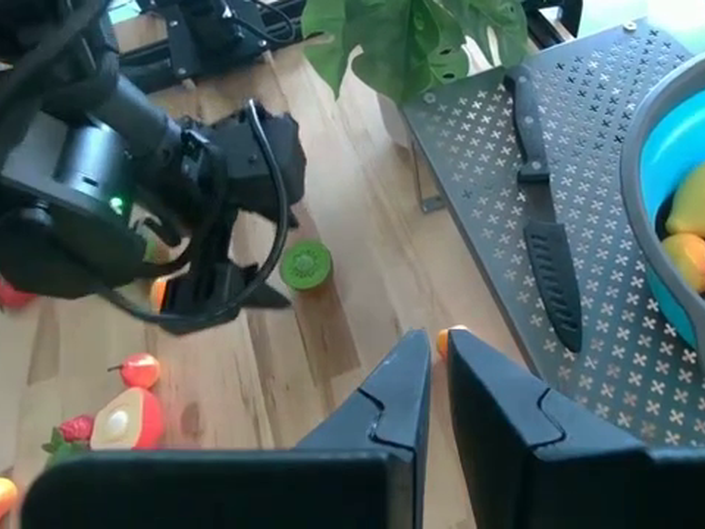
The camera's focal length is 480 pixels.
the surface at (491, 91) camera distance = 34.2 cm
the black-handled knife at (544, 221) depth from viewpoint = 28.3 cm
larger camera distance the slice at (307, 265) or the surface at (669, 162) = the slice at (307, 265)
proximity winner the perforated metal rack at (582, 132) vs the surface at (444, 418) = the perforated metal rack at (582, 132)
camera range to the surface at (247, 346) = 43.9 cm
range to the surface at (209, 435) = 40.7 cm
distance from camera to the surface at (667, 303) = 22.2 cm
